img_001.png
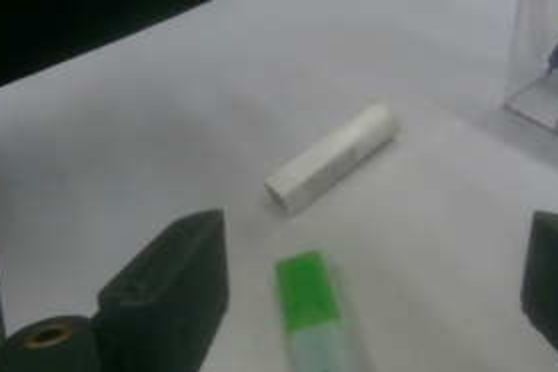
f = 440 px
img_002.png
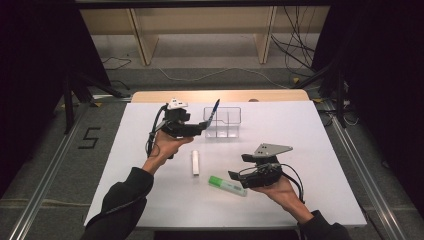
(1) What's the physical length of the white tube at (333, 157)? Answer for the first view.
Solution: Around 9 centimeters
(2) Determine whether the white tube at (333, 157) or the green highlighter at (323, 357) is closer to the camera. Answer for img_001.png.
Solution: The green highlighter
